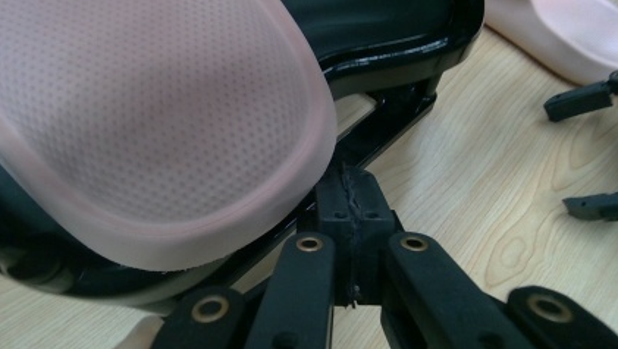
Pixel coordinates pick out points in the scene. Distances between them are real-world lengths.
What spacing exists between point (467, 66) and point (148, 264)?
32.1 centimetres

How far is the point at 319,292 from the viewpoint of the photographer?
5.9cm

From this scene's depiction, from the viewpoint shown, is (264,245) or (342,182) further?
(264,245)

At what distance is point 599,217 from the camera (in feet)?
0.688

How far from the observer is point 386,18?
183 millimetres

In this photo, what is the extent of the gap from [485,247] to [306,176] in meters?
0.184

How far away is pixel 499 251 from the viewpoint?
21.8 centimetres

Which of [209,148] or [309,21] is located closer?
[209,148]

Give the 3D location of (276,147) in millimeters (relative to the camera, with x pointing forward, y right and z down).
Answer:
(88, -9, -7)

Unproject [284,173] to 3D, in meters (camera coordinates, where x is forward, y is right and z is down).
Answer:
(0.087, -0.007, 0.000)

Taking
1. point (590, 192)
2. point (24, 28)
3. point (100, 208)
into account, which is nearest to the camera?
point (100, 208)

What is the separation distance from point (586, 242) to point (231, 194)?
10.11 inches

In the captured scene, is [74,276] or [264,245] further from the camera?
[264,245]

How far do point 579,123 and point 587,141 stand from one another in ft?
0.060

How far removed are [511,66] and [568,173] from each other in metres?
0.118

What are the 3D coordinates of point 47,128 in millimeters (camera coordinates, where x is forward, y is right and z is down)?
(77, -64, -11)

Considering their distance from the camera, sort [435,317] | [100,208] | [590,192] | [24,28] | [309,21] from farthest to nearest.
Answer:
1. [590,192]
2. [309,21]
3. [24,28]
4. [100,208]
5. [435,317]

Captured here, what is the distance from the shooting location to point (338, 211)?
0.283 ft

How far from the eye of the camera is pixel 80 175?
78mm

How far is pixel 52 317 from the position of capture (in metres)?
0.202

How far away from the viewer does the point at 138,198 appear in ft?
0.261

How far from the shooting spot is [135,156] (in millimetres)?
80

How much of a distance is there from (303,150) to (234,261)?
0.139 meters
